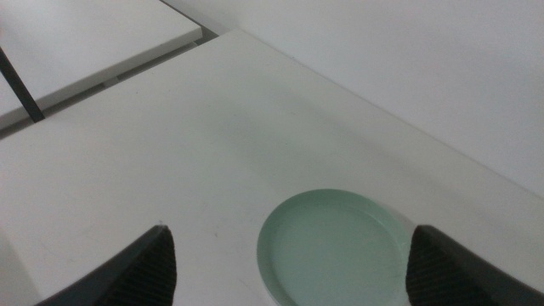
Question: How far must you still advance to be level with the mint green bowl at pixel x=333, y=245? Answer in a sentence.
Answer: Measured along the approach axis, the fingertips are short of the mint green bowl at pixel x=333, y=245 by 320 millimeters.

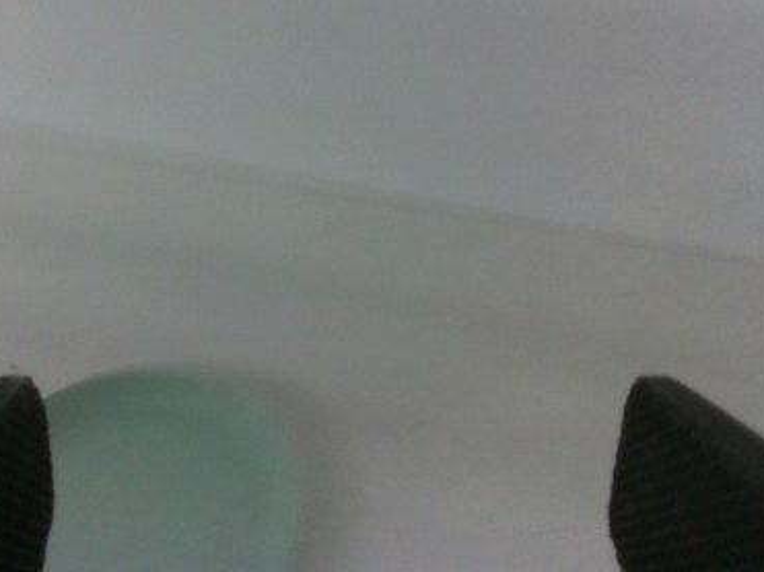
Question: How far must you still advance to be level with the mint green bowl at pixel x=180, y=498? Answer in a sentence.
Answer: Measured along the approach axis, the fingertips are short of the mint green bowl at pixel x=180, y=498 by 316 millimeters.

